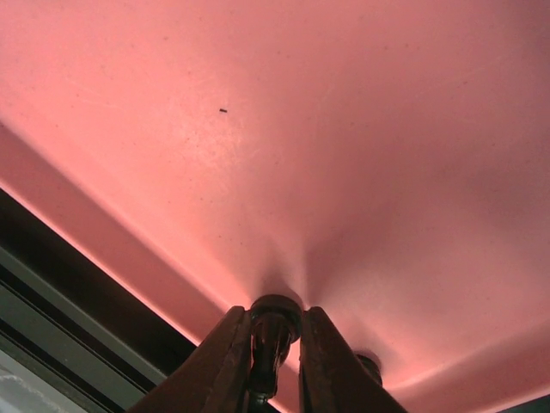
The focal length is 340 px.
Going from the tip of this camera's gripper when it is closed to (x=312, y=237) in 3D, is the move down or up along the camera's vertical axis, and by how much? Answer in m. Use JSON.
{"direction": "up", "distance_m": 0.025}

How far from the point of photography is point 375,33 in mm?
70

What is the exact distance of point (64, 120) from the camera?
91mm

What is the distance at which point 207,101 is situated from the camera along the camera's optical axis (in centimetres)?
8.2

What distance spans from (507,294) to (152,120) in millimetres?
105

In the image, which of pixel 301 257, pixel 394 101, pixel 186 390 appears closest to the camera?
pixel 186 390

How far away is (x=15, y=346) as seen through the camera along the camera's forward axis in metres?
0.148

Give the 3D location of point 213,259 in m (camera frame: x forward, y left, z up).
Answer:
(0.103, 0.019, -0.016)

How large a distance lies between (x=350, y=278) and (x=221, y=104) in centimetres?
5.9

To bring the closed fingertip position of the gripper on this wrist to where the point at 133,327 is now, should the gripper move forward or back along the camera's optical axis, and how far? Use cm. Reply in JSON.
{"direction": "forward", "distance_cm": 3.8}

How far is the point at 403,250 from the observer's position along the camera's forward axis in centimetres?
9.0

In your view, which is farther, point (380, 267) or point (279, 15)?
point (380, 267)

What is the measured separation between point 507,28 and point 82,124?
0.102 metres

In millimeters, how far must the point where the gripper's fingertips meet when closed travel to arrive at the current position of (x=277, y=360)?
10

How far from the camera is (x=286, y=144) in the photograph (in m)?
0.083

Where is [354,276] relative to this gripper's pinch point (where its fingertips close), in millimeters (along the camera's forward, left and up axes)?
(1, -21, 14)

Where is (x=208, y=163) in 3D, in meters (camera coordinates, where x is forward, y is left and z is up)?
(0.089, 0.018, 0.011)

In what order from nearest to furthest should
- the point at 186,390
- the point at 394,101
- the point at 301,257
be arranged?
the point at 186,390 → the point at 394,101 → the point at 301,257

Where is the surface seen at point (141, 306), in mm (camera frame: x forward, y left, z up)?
(131, 53, -39)

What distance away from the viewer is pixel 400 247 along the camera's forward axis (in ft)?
0.293

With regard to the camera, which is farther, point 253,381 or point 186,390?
point 253,381

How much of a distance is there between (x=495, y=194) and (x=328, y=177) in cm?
3.9

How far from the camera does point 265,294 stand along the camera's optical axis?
105 millimetres

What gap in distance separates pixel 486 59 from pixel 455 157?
21mm

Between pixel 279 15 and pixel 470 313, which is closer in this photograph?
pixel 279 15

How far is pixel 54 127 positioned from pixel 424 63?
96mm

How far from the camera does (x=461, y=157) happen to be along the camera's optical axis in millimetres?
77
